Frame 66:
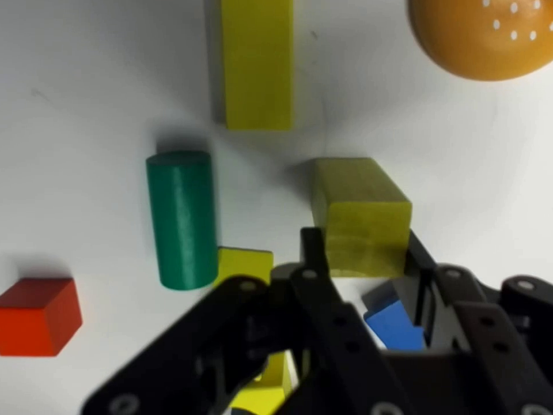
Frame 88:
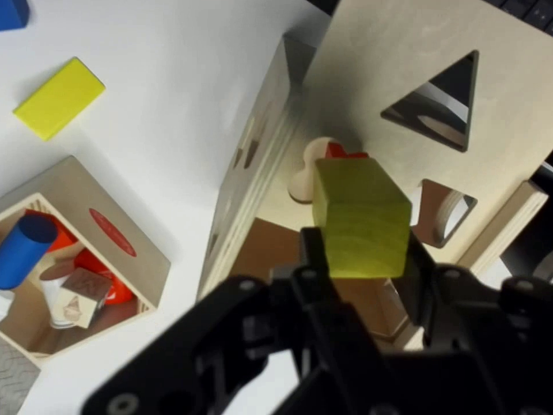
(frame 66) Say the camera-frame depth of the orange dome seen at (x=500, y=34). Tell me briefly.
The depth is 16.0 cm.
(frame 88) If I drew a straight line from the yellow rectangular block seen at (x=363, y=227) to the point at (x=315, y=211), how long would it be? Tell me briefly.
That's roughly 3.6 cm.
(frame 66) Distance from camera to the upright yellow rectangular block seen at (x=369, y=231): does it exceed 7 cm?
Yes.
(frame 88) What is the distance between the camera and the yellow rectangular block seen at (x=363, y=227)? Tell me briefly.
It's 14.5 cm away.
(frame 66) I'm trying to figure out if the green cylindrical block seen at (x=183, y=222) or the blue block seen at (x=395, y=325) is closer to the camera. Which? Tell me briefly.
The green cylindrical block.
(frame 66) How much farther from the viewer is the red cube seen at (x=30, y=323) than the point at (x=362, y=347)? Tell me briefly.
Roughly 10.8 cm farther from the camera.
